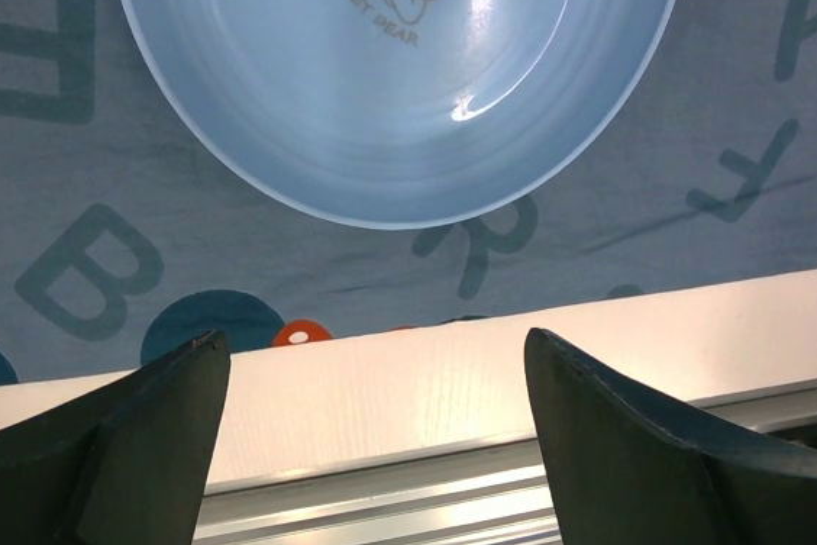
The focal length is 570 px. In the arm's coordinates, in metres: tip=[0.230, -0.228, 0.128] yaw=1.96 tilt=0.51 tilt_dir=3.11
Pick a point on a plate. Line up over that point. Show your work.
Plate: at (393, 52)
Going straight down, the gripper lands at: (320, 215)
Error right in the image ≈ 0.031 m
Error up in the image ≈ 0.067 m
Image right, in the arm's axes = (cos(yaw), sin(yaw)) = (cos(1.96), sin(1.96)) = (-0.379, 0.925)
Image up, in the arm's axes = (-sin(yaw), cos(yaw)) = (-0.925, -0.379)
Move = error right × image right + error up × image up = 0.031 × (-0.379, 0.925) + 0.067 × (-0.925, -0.379) = (-0.074, 0.003) m
Goal = tip + move = (0.230, -0.228) + (-0.074, 0.003) = (0.156, -0.225) m
Length of the move = √((-0.074)² + 0.003²) = 0.074 m
Lined up before moving (within 0.02 m)? 0.074 ≥ 0.02, so no
